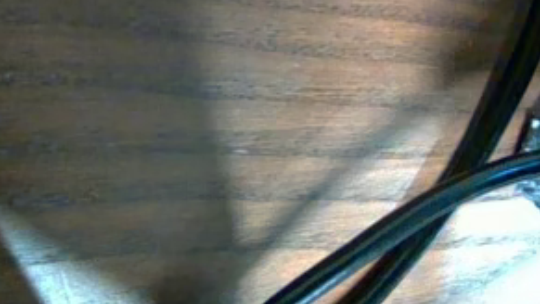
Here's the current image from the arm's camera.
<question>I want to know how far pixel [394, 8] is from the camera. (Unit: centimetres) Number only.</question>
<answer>10.0</answer>
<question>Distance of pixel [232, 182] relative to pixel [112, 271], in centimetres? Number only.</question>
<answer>2.3</answer>
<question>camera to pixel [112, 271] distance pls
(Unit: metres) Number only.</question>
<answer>0.086</answer>
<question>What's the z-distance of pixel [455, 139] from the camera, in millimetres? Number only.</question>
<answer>121</answer>
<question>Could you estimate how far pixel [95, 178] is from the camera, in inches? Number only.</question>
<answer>3.1</answer>
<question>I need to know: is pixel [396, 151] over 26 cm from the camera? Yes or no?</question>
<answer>No</answer>
